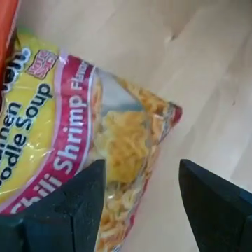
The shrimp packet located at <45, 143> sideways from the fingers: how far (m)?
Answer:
Maybe 0.045 m left.
